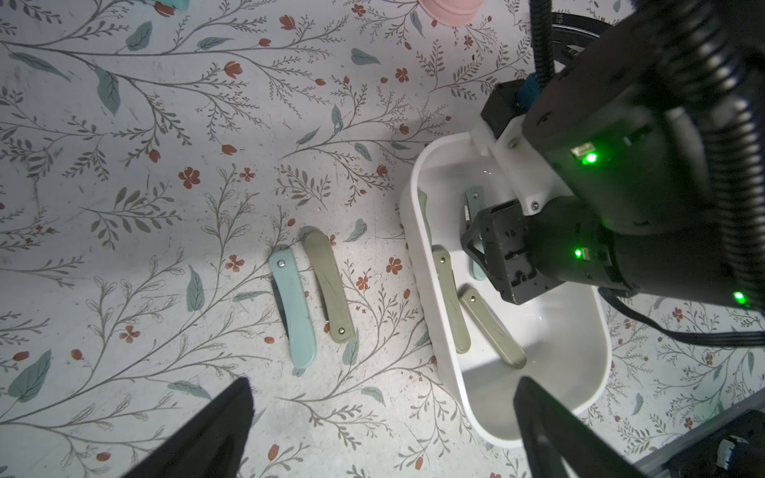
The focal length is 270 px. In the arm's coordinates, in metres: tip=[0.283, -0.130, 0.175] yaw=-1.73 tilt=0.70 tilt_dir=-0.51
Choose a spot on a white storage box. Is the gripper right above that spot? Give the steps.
White storage box: pixel (556, 326)
Where the gripper would land: (334, 329)
Offset right in the picture ≈ 0.242 m
Offset up in the picture ≈ -0.004 m
Picture right, in the arm's axes = (cos(yaw), sin(yaw)) = (cos(-1.73), sin(-1.73)) = (-0.159, -0.987)
Picture up, in the arm's axes = (-sin(yaw), cos(yaw)) = (0.987, -0.159)
Move = offset right × picture right + offset up × picture up = 0.242 × (-0.159, -0.987) + (-0.004) × (0.987, -0.159) = (-0.042, -0.238) m
Goal = tip + move = (0.283, -0.130) + (-0.042, -0.238) = (0.241, -0.368) m
Distance to move = √((-0.042)² + (-0.238)²) = 0.242 m
Lined up (within 0.02 m)? 0.242 ≥ 0.02, so no
